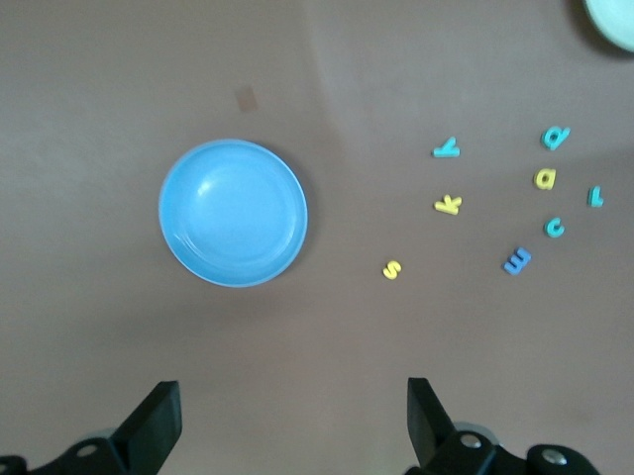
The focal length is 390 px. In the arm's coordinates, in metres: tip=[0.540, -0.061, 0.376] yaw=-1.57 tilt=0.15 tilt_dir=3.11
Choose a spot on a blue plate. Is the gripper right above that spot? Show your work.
Blue plate: pixel (232, 202)
Where the gripper would land: (313, 220)
Offset right in the image: about -0.111 m
Offset up in the image: about 0.029 m
Image right, in the arm's axes = (cos(yaw), sin(yaw)) = (cos(-1.57), sin(-1.57)) = (0.001, -1.000)
Image up, in the arm's axes = (-sin(yaw), cos(yaw)) = (1.000, 0.001)
Move = offset right * image right + offset up * image up = -0.111 * (0.001, -1.000) + 0.029 * (1.000, 0.001) = (0.029, 0.111) m
New position = tip + move = (0.540, -0.061) + (0.029, 0.111) = (0.569, 0.050) m
Length of the move = sqrt(0.029^2 + 0.111^2) = 0.115 m
Lined up (within 0.02 m)? 0.115 >= 0.02, so no
